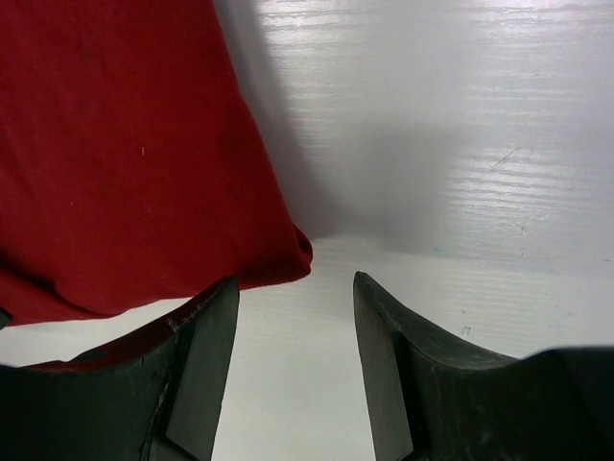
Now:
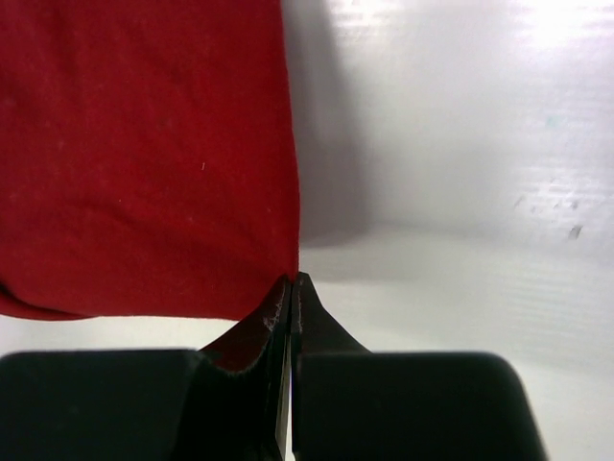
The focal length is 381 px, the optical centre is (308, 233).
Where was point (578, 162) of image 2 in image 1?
[471, 276]
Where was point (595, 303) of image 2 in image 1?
hidden
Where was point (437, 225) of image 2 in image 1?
hidden
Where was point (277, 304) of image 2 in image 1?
on the gripper
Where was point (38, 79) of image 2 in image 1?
out of view
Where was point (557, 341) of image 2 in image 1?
hidden
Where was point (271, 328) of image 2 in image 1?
on the gripper
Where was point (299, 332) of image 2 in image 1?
on the gripper
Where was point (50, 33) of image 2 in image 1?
out of view
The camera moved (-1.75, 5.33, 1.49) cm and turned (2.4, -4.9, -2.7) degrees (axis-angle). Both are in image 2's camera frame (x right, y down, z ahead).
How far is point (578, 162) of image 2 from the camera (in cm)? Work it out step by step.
Same point in image 1: (471, 276)
Lens distortion: small
Without the rotation = (471, 276) rotated by (-2.4, 4.9, 2.7) degrees = (510, 303)
Parallax in y = 303 - 162 = 141 px
Pixels from centre = 303 - 233 = 70 px
Depth = (focal length * move down - pixels from centre * move ahead) / parallax = (381 * 5.33 - 70 * 1.49) / 141 = (2030.73 - 104.3) / 141 = 1926.43 / 141 = 13.7 cm
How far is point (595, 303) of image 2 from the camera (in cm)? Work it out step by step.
Same point in image 1: hidden, so can't triangulate
Estimated depth ~ 15.5 cm
